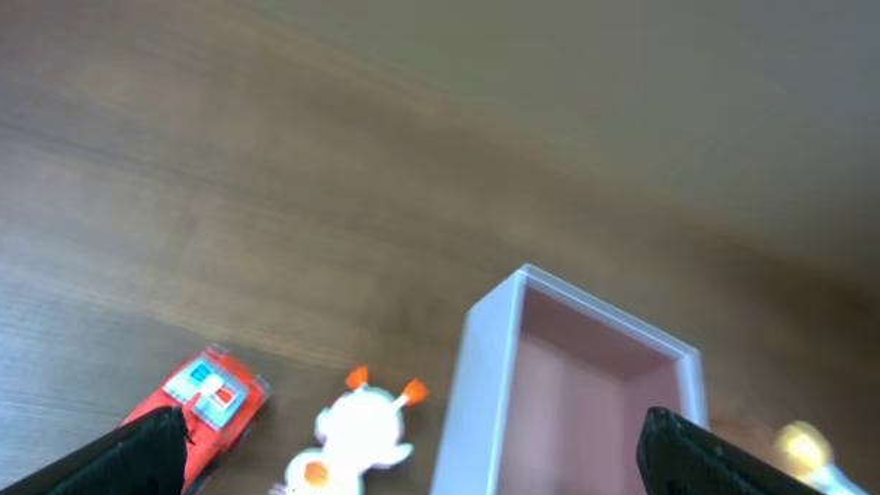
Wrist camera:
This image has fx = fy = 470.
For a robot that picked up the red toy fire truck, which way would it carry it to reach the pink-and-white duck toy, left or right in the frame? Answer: right
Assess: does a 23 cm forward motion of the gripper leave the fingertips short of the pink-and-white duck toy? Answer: no
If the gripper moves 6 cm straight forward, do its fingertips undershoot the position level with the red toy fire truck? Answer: yes
